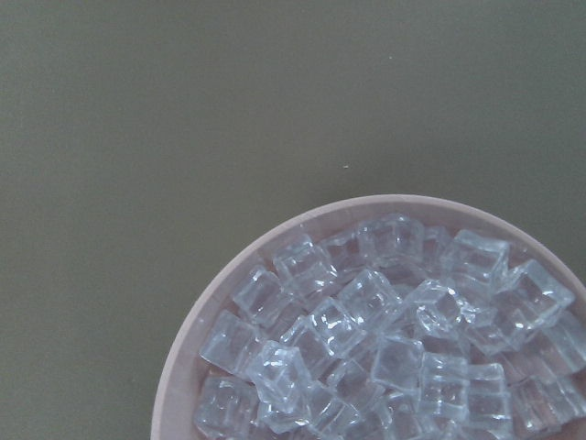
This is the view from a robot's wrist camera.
1. depth of the point at column 94, row 222
271mm
2. I want to know how far the point at column 301, row 192 is from the camera.
276mm
3. How far does the point at column 503, row 147 lie from the point of view of this shot?
282mm
